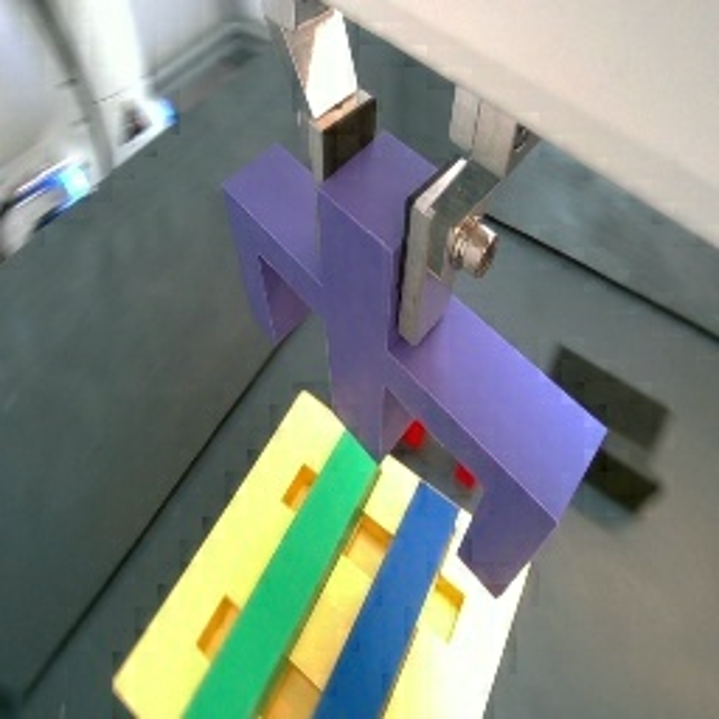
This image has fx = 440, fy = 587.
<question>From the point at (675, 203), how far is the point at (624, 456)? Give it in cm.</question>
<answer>41.0 cm</answer>
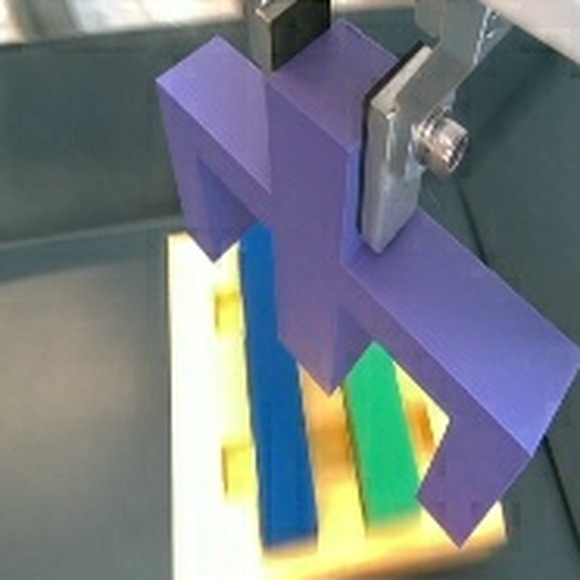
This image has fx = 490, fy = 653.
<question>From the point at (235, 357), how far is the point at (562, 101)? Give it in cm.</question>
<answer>35.9 cm</answer>
